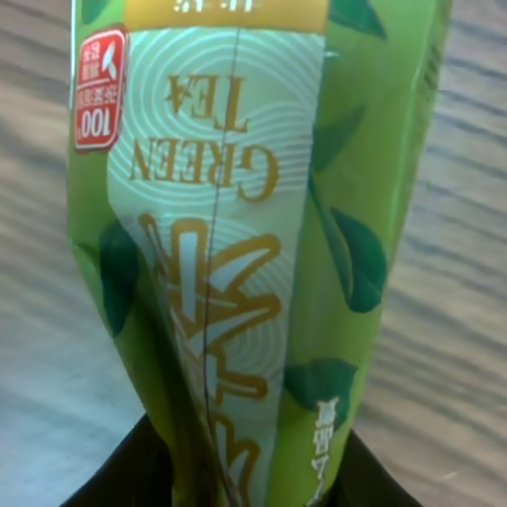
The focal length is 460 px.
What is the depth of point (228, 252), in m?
0.06
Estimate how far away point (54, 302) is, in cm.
11.6
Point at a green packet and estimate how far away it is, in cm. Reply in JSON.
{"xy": [254, 100], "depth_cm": 5.8}
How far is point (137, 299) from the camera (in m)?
0.07
